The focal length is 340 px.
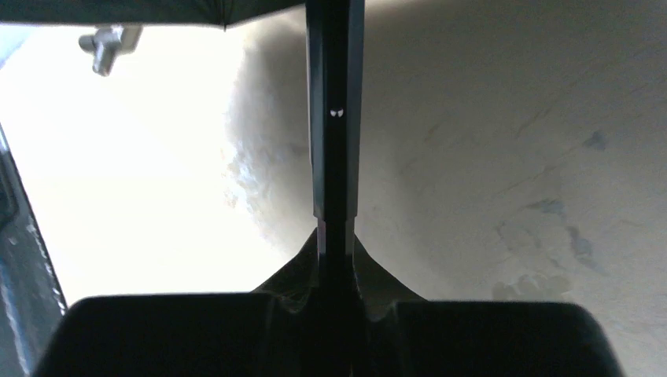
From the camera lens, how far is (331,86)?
80 millimetres

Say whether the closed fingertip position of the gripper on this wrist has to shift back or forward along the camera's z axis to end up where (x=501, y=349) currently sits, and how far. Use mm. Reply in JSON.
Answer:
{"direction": "back", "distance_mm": 117}

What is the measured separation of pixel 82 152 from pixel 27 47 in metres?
0.306

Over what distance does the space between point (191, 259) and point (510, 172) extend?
33.5 cm

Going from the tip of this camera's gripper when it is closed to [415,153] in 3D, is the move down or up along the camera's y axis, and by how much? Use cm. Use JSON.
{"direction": "up", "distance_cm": 6.5}

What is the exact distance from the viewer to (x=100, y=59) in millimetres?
502

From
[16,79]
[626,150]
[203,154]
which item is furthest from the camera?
[16,79]

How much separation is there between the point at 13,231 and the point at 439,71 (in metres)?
0.588

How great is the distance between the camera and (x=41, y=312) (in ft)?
1.339

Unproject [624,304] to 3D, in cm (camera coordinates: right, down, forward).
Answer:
(21.1, 8.3, 25.1)

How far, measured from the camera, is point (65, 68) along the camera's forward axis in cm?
54.9

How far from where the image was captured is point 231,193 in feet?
1.256

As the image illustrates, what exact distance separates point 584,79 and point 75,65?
69.7 centimetres

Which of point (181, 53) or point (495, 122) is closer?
point (495, 122)

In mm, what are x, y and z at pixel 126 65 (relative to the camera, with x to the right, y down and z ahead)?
(-320, -191, 505)

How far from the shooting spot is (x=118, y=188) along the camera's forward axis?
1.436 ft

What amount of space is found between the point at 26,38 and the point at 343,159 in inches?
33.03

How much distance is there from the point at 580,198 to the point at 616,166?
39mm

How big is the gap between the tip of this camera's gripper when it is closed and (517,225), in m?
0.207

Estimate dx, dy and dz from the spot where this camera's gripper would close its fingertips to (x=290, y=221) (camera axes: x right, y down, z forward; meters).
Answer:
(-0.049, 0.003, 0.203)

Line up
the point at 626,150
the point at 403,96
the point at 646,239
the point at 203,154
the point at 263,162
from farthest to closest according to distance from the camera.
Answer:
the point at 203,154 > the point at 263,162 > the point at 403,96 > the point at 626,150 > the point at 646,239

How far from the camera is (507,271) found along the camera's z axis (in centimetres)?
28.0

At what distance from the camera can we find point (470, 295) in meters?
0.282

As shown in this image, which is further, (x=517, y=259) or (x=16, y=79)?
(x=16, y=79)

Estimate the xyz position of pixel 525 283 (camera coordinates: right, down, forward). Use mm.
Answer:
(150, 73, 273)

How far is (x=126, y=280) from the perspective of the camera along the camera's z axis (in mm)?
391

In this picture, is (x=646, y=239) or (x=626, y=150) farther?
(x=626, y=150)
